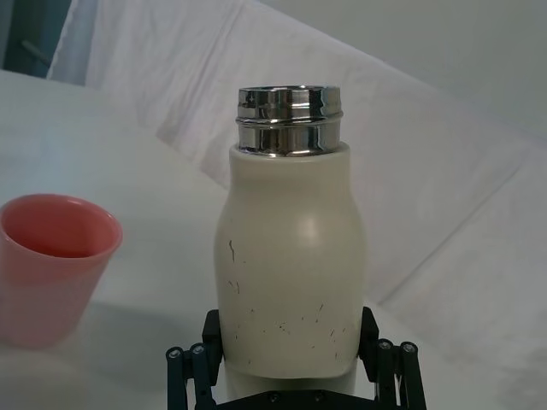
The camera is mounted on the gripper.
Find the depth of the surface at 332,76. Give it in centimeters. Format: JSON
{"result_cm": 55.3}
Is the surface at 449,276 less than 20 cm from the camera? Format: JSON
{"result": false}
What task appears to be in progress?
The gripper appears to be grasping a bottle.
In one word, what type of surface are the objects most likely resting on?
Table
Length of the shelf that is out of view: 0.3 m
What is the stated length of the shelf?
The stated length of the shelf is 0.3 m.
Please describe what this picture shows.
A black gripper is positioned around a cream bottle with a shiny metallic neck, with a pink cup to the left on a white surface and white fabric in the background.
How far off is the cream bottle seen at 291,283 from whoever took this picture, in centimeters? Format: JSON
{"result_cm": 12.2}
Say the depth of the surface at 281,183. Give it in centimeters. Format: JSON
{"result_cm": 11.6}
